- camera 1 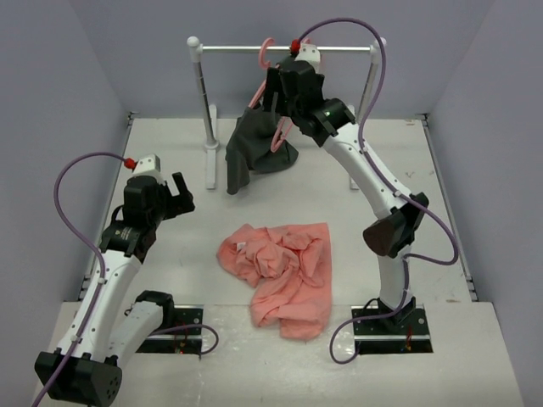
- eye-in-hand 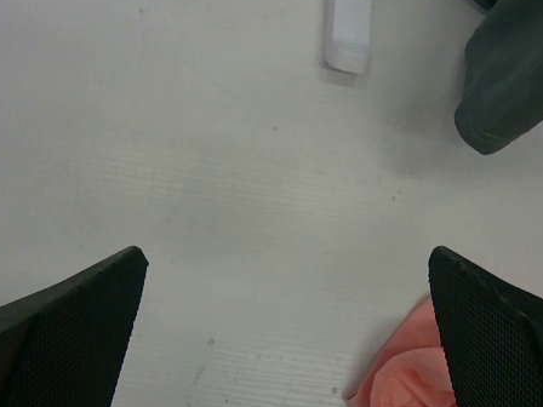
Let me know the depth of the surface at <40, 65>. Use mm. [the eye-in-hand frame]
Approximately 327 millimeters.
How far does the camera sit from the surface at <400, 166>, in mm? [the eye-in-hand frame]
Approximately 353 millimeters.
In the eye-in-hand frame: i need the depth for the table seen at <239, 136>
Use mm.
Approximately 339 millimeters.
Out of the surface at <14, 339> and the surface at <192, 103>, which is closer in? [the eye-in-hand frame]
The surface at <14, 339>.
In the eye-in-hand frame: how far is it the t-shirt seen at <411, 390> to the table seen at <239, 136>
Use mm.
Approximately 213 millimeters.
